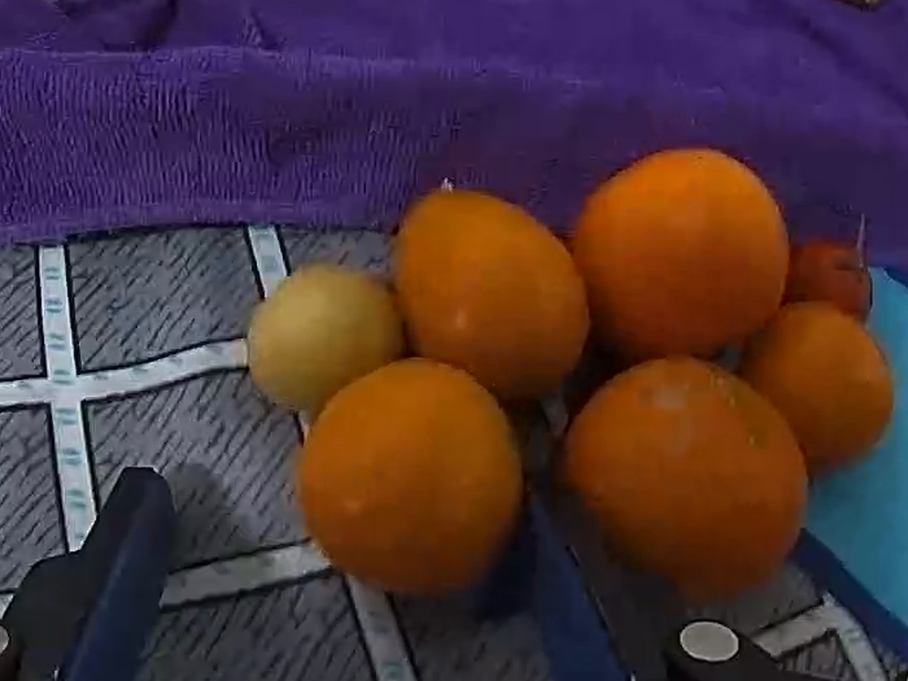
Cropping slivers off the image's upper edge, which object is lost sooner, the small tan-green round fruit located at [323, 328] or the smooth orange located at [409, 463]?
(1) the smooth orange
(2) the small tan-green round fruit
Answer: (2) the small tan-green round fruit
Turn the image a quarter turn counterclockwise. Which of the smooth orange located at [409, 463] or the small tan-green round fruit located at [323, 328] would then be further right?
(1) the small tan-green round fruit
(2) the smooth orange
Answer: (2) the smooth orange
